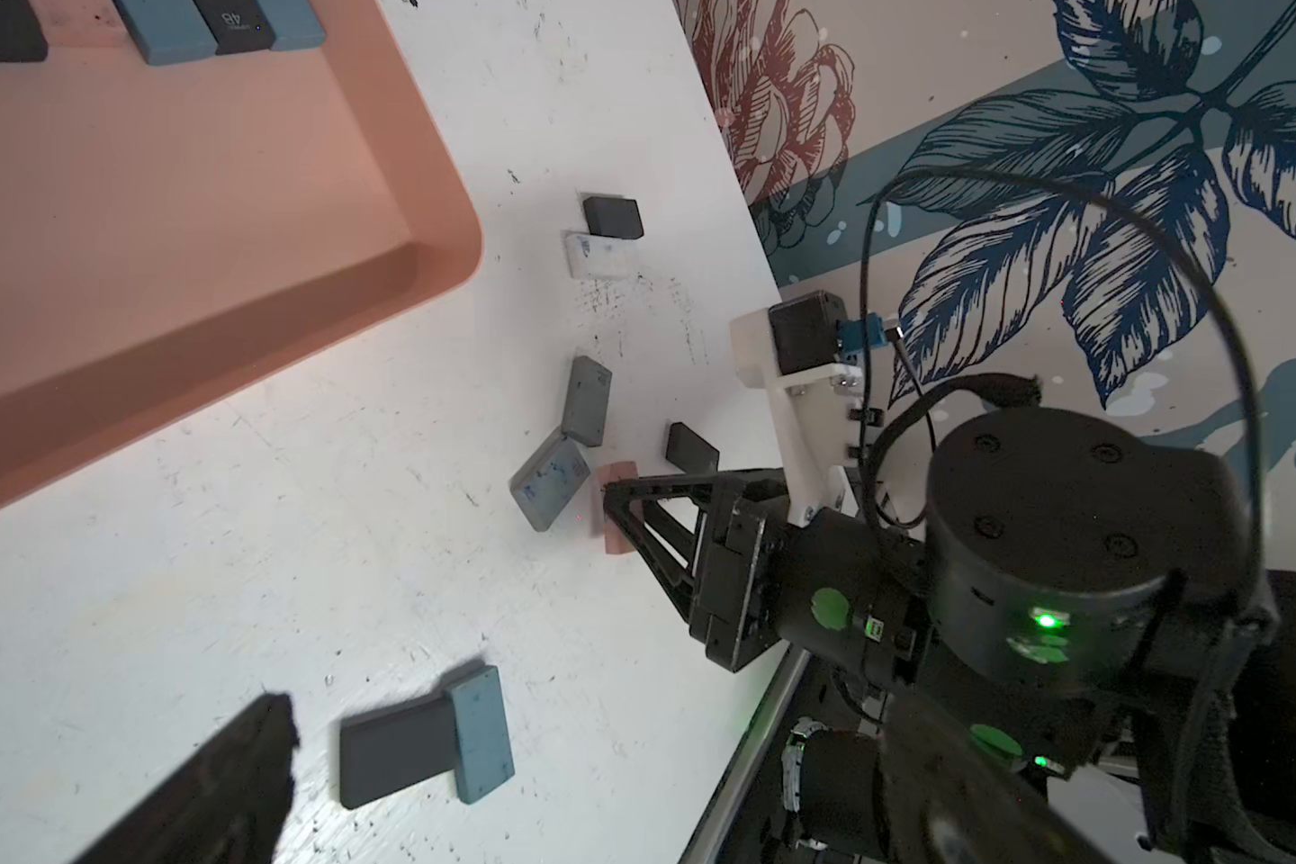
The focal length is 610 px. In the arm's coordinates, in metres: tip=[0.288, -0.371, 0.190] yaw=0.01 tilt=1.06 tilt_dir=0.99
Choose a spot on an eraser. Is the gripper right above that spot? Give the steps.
Eraser: at (616, 544)
Spot straight below the gripper: (235, 659)
Offset right in the picture ≈ 0.178 m
Offset up in the picture ≈ 0.045 m
Picture right, in the arm's axes = (cos(yaw), sin(yaw)) = (cos(0.01), sin(0.01)) = (1.000, 0.010)
Picture up, in the arm's axes = (-sin(yaw), cos(yaw)) = (-0.010, 1.000)
Move = offset right * picture right + offset up * picture up = 0.178 * (1.000, 0.010) + 0.045 * (-0.010, 1.000) = (0.178, 0.047) m
New position = tip + move = (0.288, -0.371) + (0.178, 0.047) = (0.466, -0.324) m
Length of the move = sqrt(0.178^2 + 0.047^2) = 0.184 m
Lined up (within 0.02 m)? 0.184 >= 0.02, so no
